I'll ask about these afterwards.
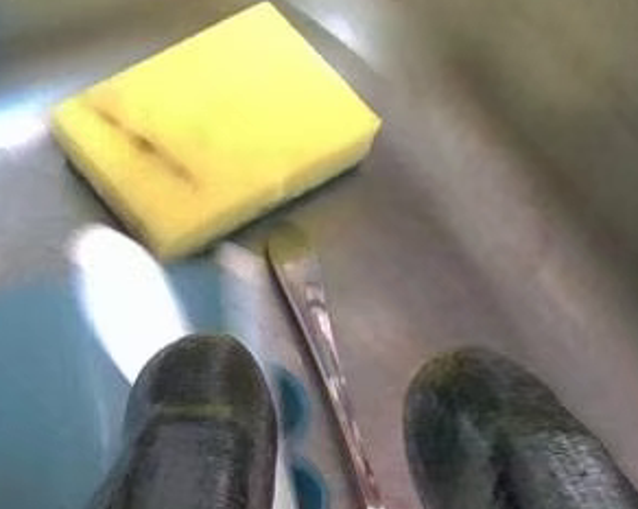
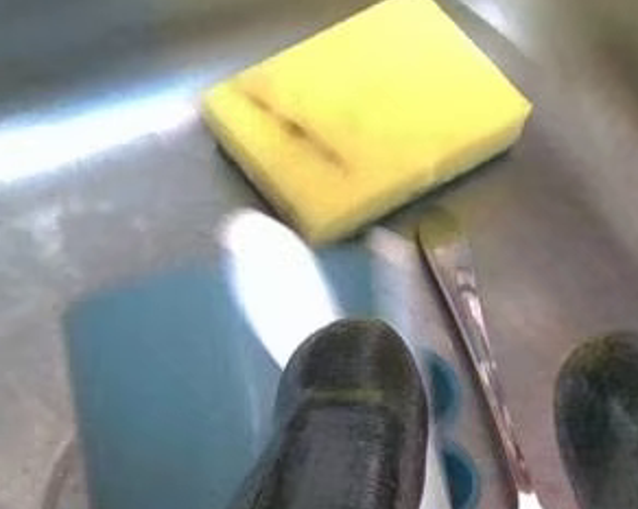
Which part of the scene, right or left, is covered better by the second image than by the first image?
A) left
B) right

A

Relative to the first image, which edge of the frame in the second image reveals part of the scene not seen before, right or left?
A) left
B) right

A

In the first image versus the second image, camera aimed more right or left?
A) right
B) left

A

